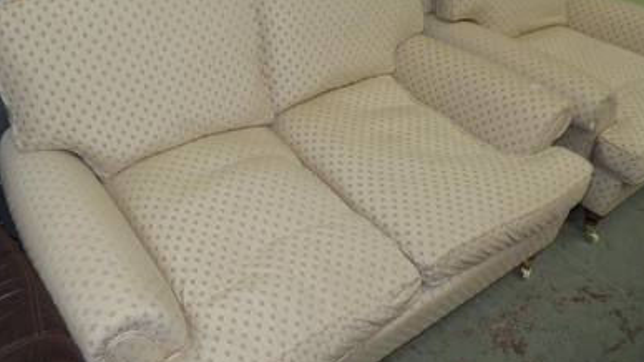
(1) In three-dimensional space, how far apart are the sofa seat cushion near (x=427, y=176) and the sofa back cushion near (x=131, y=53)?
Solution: ~2.4 feet.
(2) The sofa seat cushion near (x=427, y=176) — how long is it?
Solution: ~2.4 feet.
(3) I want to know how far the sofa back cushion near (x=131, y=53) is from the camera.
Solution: ~5.1 feet.
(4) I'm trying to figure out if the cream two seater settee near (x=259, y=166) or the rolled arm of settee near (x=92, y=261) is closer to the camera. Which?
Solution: The rolled arm of settee.
